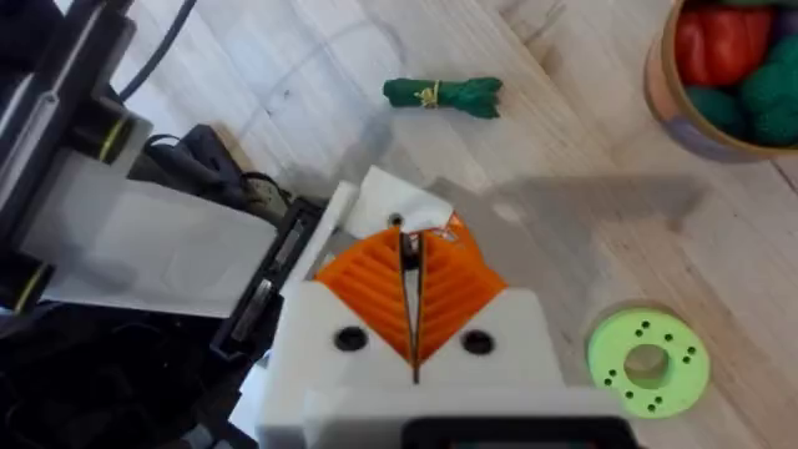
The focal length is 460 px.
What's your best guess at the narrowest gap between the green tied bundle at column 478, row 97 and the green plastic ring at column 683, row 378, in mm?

193

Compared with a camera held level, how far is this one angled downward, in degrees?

74

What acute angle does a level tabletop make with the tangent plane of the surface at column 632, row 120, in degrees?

0

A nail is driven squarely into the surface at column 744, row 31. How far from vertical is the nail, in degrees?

14

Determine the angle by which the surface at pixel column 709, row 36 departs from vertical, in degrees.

67

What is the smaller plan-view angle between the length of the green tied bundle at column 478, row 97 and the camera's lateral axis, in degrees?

2

